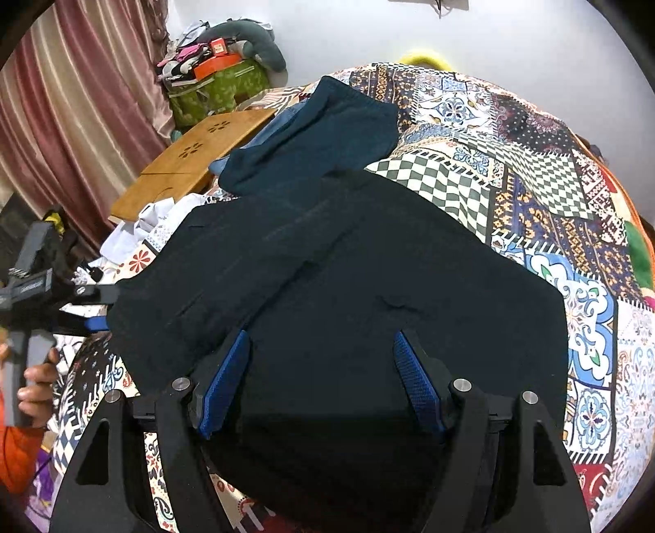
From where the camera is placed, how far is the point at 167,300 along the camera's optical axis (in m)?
0.151

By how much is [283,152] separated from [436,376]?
0.406 metres

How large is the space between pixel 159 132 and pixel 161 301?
5.586 feet

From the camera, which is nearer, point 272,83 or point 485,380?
point 485,380

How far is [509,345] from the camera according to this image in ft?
0.362

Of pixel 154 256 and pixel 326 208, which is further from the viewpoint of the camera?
pixel 154 256

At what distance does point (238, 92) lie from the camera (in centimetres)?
114.8

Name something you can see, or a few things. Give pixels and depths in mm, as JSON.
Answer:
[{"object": "softer teal garment", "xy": [323, 140], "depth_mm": 393}, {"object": "flat wooden board", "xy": [196, 160], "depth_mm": 549}, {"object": "pants", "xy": [348, 287], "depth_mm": 148}]

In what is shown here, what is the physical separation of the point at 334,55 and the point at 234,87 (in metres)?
0.613

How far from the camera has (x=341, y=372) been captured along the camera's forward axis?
112 millimetres

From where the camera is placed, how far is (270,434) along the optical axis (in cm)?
9.6

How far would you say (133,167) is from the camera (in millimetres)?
1134

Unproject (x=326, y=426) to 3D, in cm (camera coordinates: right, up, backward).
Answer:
(0.3, -6.8, -9.7)

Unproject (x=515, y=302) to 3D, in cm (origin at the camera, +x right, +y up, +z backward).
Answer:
(12.6, -1.9, -12.7)

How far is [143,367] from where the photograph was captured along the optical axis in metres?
0.117

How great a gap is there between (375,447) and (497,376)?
7.4 cm

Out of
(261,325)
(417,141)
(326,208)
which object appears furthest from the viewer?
(417,141)

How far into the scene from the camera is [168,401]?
0.201 feet
